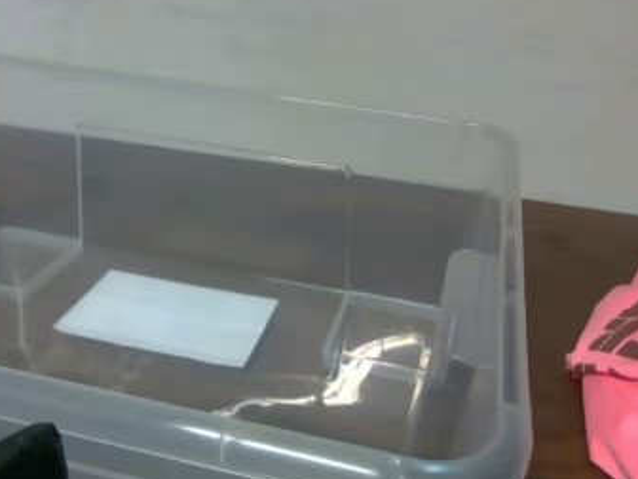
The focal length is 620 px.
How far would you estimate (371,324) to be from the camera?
40.6 centimetres

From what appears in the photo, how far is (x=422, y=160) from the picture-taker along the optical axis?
37.9 centimetres

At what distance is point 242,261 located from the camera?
17.40 inches

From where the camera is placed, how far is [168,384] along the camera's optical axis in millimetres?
347

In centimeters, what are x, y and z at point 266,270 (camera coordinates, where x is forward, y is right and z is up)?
(44.1, -3.6, -2.2)

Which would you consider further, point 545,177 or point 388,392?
point 545,177

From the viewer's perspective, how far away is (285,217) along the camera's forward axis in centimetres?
41.8

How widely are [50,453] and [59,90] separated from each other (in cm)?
36.5

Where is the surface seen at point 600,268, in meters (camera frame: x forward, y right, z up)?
(0.490, 0.233, -0.024)

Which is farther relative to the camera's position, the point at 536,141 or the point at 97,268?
the point at 536,141

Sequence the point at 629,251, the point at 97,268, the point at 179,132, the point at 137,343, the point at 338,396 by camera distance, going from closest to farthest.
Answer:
the point at 338,396
the point at 137,343
the point at 179,132
the point at 97,268
the point at 629,251

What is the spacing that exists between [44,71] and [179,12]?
0.213 m

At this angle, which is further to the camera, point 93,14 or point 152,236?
point 93,14

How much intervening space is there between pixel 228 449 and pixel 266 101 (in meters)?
0.266

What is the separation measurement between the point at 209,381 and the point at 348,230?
13.3 centimetres

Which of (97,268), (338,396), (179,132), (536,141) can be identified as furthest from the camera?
(536,141)

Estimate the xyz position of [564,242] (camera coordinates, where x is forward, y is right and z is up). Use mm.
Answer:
(528, 217, -3)

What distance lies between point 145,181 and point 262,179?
3.29 inches

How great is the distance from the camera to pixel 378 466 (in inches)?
5.75

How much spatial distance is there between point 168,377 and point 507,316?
223 millimetres

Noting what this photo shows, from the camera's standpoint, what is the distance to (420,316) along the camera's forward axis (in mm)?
415

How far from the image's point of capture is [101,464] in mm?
178

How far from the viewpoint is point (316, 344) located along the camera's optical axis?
1.255 ft
